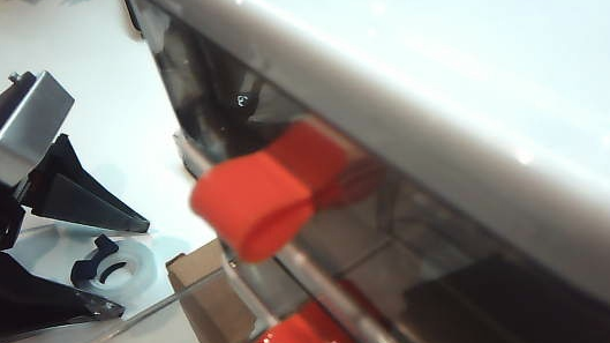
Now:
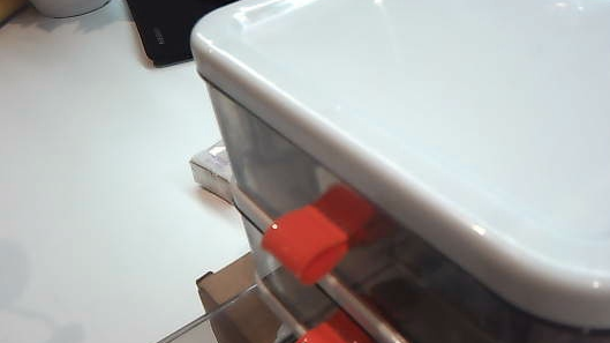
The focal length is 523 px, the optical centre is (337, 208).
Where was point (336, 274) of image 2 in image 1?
[304, 250]
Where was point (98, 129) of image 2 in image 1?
[79, 104]
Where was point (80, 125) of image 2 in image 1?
hidden
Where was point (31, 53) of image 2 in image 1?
[14, 26]
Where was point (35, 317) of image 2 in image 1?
hidden
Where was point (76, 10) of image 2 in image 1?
out of view
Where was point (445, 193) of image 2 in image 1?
[458, 99]
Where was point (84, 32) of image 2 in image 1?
[70, 4]
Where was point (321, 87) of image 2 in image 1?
out of view
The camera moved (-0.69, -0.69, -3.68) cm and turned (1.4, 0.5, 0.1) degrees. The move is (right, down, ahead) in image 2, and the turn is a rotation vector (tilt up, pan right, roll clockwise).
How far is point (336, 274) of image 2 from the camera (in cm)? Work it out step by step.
In image 1: (304, 250)
Lens distortion: small
Without the rotation = (304, 250) rotated by (-1.4, -0.5, -0.1) degrees = (299, 263)
Disparity in x = 299 - 336 = -37 px
Pixels from centre = 299 - 337 = -38 px
Depth = (focal length × move right - pixels from centre × move ahead) / disparity = (523 × (-0.69) - (-38) × (-3.68)) / (-37) = (-360.87 - 139.84) / (-37) = -500.71 / (-37) = 13.5 cm
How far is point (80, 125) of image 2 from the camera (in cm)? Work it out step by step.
In image 1: hidden, so can't triangulate
Depth ≈ 57.4 cm
